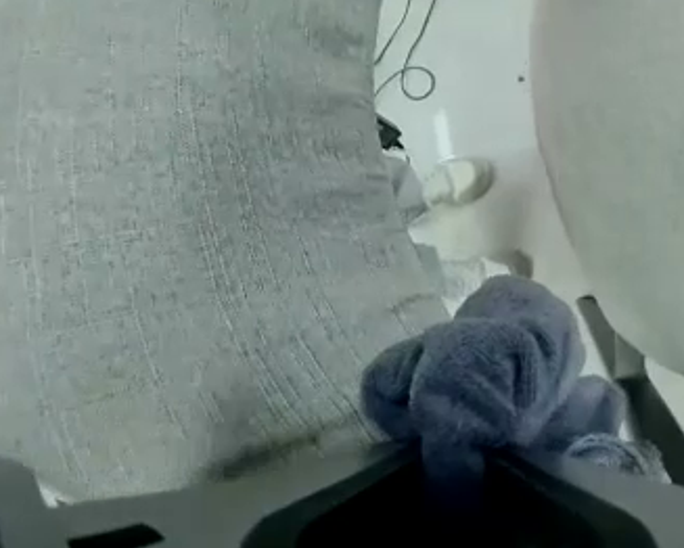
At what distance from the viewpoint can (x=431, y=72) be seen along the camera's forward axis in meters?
0.73

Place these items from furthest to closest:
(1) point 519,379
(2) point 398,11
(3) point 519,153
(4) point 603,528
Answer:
1. (2) point 398,11
2. (3) point 519,153
3. (1) point 519,379
4. (4) point 603,528

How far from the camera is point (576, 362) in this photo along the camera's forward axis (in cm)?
8.5

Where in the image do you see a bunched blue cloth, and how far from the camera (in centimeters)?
[490,373], 8.5 centimeters

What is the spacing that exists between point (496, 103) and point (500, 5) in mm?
270

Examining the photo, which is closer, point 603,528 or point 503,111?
point 603,528

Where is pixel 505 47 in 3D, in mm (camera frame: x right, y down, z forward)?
(331, -540, 580)

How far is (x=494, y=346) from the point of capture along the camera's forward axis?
8.7 cm

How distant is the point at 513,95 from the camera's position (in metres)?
0.58

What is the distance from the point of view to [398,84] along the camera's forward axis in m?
0.80

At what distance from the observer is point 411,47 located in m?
0.77

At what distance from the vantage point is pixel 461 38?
0.66 meters

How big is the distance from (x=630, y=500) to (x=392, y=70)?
997mm

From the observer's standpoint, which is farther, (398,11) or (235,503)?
(398,11)

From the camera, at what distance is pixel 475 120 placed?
65.4 centimetres

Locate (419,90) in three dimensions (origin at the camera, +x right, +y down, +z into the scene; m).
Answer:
(0.173, -0.483, 0.758)

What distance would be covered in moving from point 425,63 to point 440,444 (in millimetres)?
906
